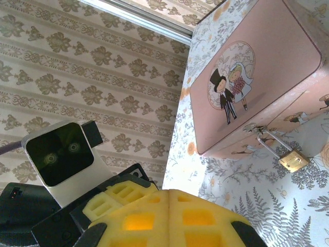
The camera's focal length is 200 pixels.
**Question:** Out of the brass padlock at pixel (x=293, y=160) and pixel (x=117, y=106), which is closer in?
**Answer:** Looks like the brass padlock at pixel (x=293, y=160).

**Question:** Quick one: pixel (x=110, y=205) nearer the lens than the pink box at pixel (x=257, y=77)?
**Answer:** Yep.

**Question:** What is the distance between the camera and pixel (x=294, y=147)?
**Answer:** It's 29.7cm away.

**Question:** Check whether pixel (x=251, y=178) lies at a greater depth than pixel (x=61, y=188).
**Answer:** Yep.

